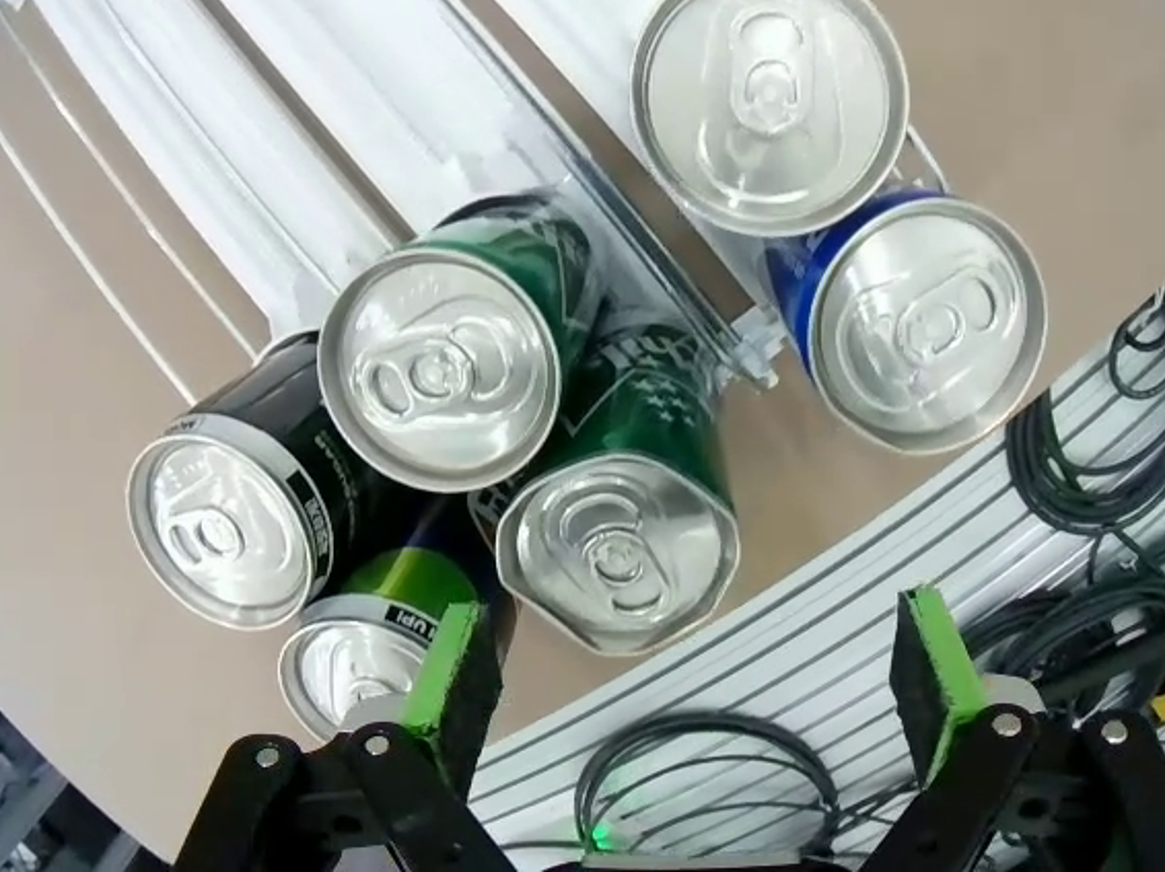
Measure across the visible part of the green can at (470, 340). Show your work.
Physical size ≈ 4.8 cm
Opposite edges: (410, 243), (538, 449)
Size in pixels = sqrt((538 - 410)^2 + (449 - 243)^2) = 243 px
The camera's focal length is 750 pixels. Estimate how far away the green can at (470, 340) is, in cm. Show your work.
Depth = focal length * physical size / size in pixels = 750 * 4.8 / 243 = 14.8 cm
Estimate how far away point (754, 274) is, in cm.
26.5
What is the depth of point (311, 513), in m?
0.159
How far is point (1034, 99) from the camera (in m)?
0.238
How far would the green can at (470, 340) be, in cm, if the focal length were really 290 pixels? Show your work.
Depth = focal length * physical size / size in pixels = 290 * 4.8 / 243 = 5.7 cm
